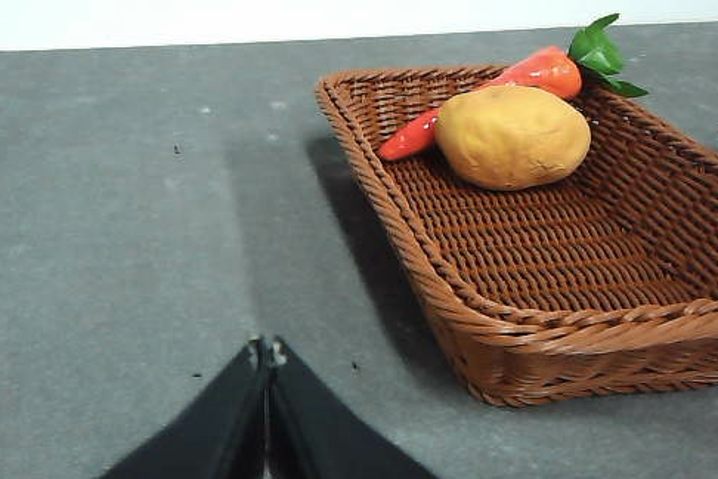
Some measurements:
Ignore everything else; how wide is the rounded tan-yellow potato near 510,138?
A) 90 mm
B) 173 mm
A)
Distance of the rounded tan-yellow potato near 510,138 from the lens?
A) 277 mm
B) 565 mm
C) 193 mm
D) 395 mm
D)
